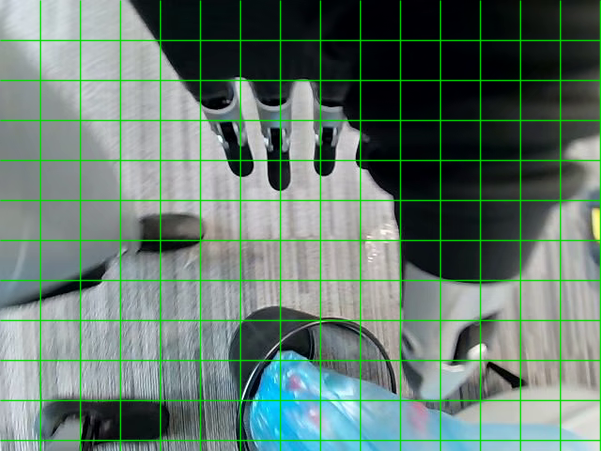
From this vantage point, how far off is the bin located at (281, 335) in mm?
About 337 mm.
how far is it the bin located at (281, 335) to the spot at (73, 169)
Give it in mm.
About 253 mm.
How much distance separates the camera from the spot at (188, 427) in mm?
About 518 mm.
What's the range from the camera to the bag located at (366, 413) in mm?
About 240 mm.
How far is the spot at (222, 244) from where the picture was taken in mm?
About 565 mm.
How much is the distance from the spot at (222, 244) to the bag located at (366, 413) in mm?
About 415 mm.
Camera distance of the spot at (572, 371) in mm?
About 1037 mm.
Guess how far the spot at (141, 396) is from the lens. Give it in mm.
About 495 mm.
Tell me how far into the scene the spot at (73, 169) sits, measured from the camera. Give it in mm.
About 187 mm.
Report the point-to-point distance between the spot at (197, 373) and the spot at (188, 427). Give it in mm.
About 93 mm.
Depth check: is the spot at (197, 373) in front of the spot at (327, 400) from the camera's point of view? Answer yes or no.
No.
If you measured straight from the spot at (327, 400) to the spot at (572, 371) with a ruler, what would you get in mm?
About 1287 mm.
